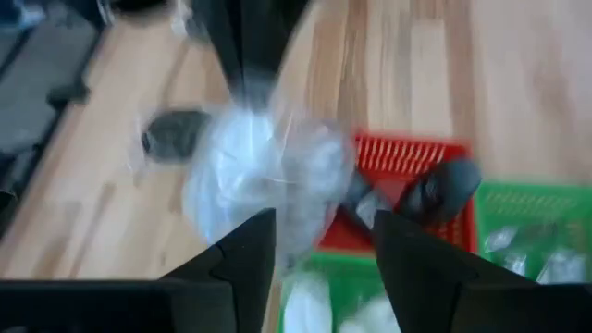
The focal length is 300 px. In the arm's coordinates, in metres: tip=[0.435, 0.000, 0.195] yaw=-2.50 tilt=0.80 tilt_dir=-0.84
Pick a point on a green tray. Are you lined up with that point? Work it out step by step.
Green tray: pixel (350, 272)
Spot straight below the gripper: (325, 269)
Offset right in the picture ≈ 0.022 m
Offset up in the picture ≈ -0.001 m
Picture right, in the arm's axes = (cos(yaw), sin(yaw)) = (cos(-2.50), sin(-2.50)) = (-0.801, -0.598)
Picture up, in the arm's axes = (-sin(yaw), cos(yaw)) = (0.598, -0.801)
Move = offset right × picture right + offset up × picture up = 0.022 × (-0.801, -0.598) + (-0.001) × (0.598, -0.801) = (-0.018, -0.012) m
New position = tip + move = (0.435, 0.000) + (-0.018, -0.012) = (0.417, -0.012) m
Length of the move = √((-0.018)² + (-0.012)²) = 0.022 m
Lined up (within 0.02 m)? 0.022 ≥ 0.02, so no
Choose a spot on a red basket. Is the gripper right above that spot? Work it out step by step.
Red basket: pixel (393, 157)
Spot straight below the gripper: (325, 269)
Offset right in the picture ≈ 0.072 m
Offset up in the picture ≈ 0.108 m
Picture right, in the arm's axes = (cos(yaw), sin(yaw)) = (cos(-2.50), sin(-2.50)) = (-0.801, -0.598)
Picture up, in the arm's axes = (-sin(yaw), cos(yaw)) = (0.598, -0.801)
Move = offset right × picture right + offset up × picture up = 0.072 × (-0.801, -0.598) + 0.108 × (0.598, -0.801) = (0.007, -0.130) m
New position = tip + move = (0.435, 0.000) + (0.007, -0.130) = (0.442, -0.130) m
Length of the move = √(0.007² + (-0.130)²) = 0.130 m
Lined up (within 0.02 m)? 0.130 ≥ 0.02, so no
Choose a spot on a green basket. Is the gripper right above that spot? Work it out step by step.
Green basket: pixel (523, 204)
Spot straight below the gripper: (325, 269)
Offset right in the picture ≈ 0.181 m
Offset up in the picture ≈ 0.056 m
Picture right, in the arm's axes = (cos(yaw), sin(yaw)) = (cos(-2.50), sin(-2.50)) = (-0.801, -0.598)
Picture up, in the arm's axes = (-sin(yaw), cos(yaw)) = (0.598, -0.801)
Move = offset right × picture right + offset up × picture up = 0.181 × (-0.801, -0.598) + 0.056 × (0.598, -0.801) = (-0.111, -0.153) m
New position = tip + move = (0.435, 0.000) + (-0.111, -0.153) = (0.324, -0.153) m
Length of the move = √((-0.111)² + (-0.153)²) = 0.189 m
Lined up (within 0.02 m)? 0.189 ≥ 0.02, so no
